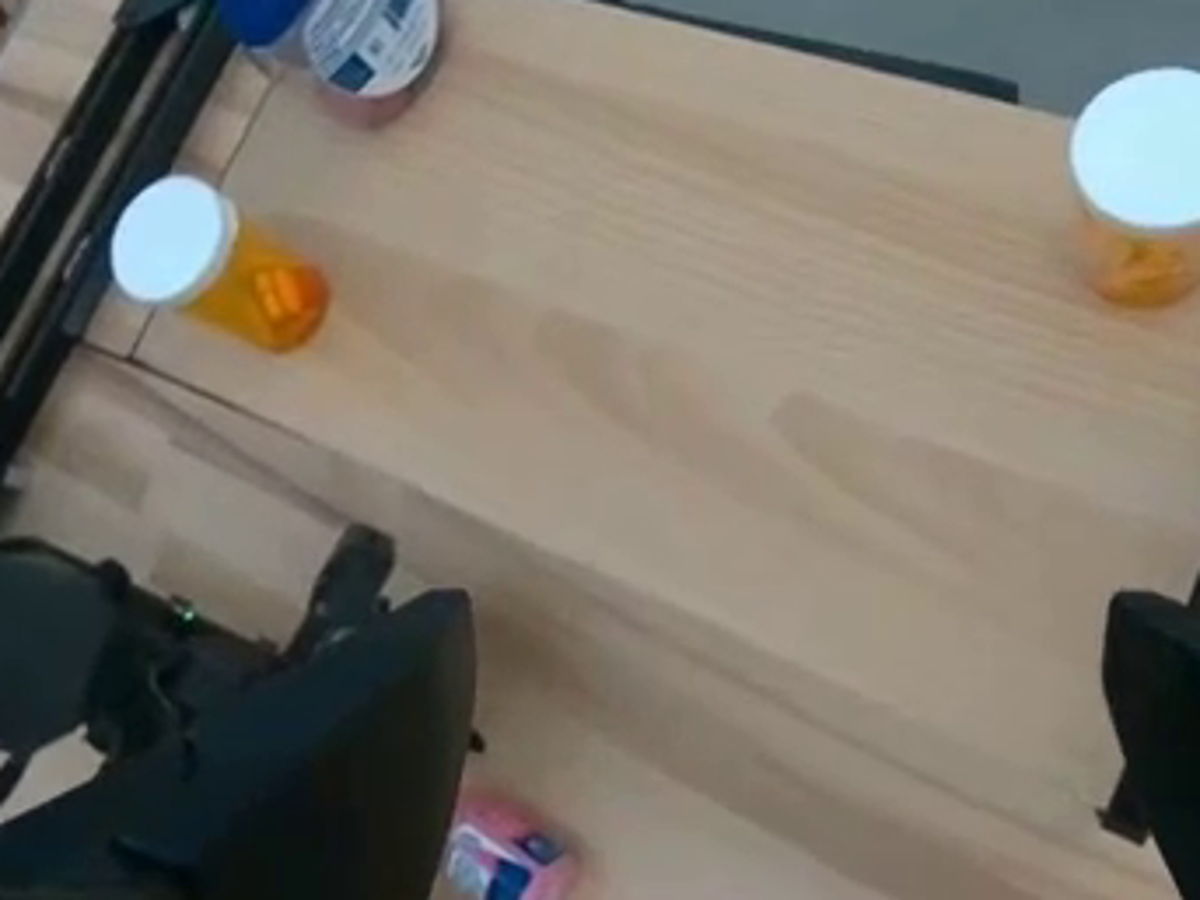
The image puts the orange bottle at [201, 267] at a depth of 37.4 cm.
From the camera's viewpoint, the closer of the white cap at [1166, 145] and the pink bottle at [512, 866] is the white cap.
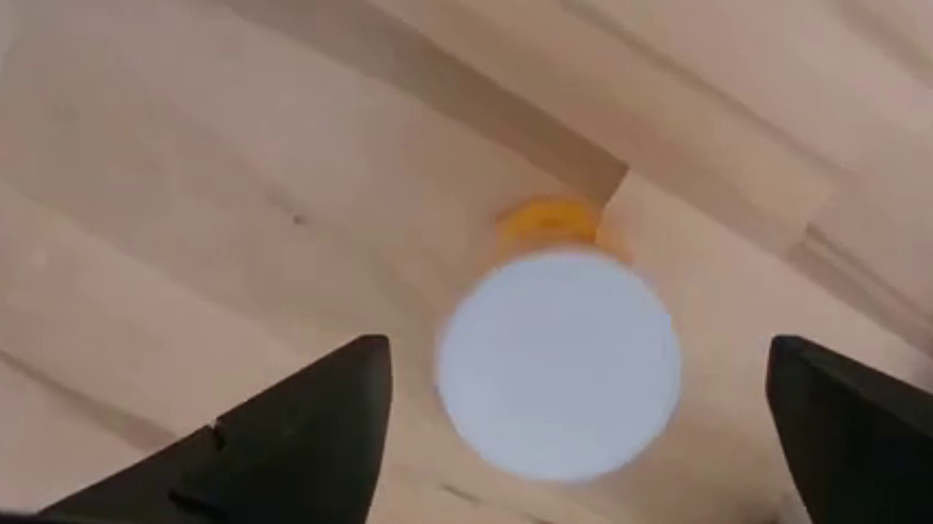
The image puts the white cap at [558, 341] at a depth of 13.1 cm.
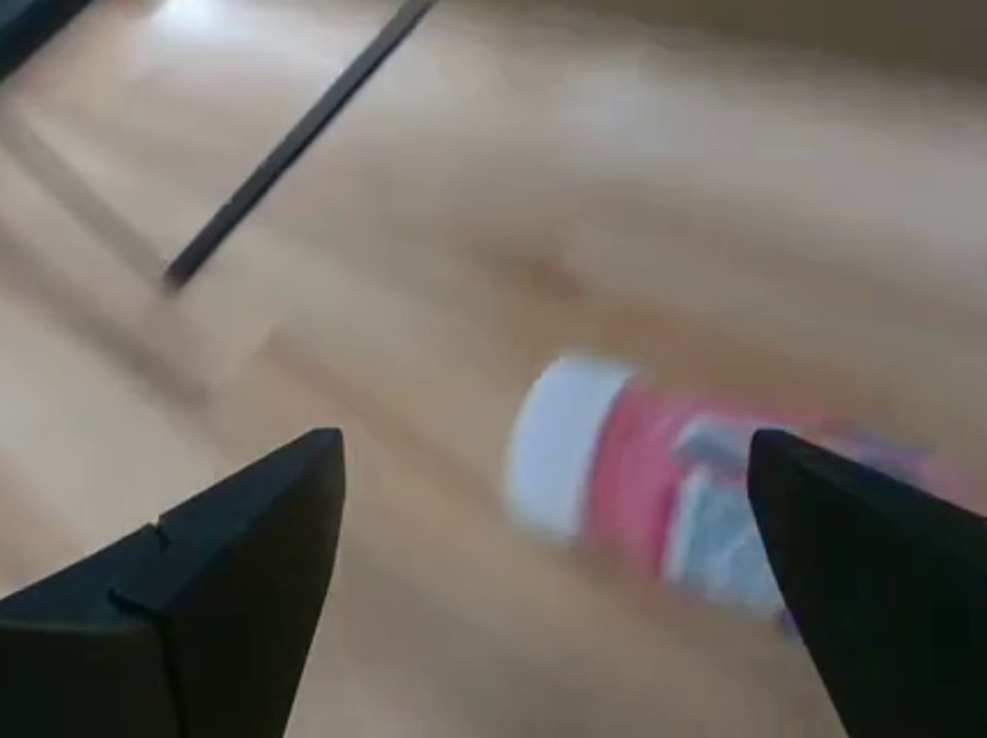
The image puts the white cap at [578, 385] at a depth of 16.1 cm.
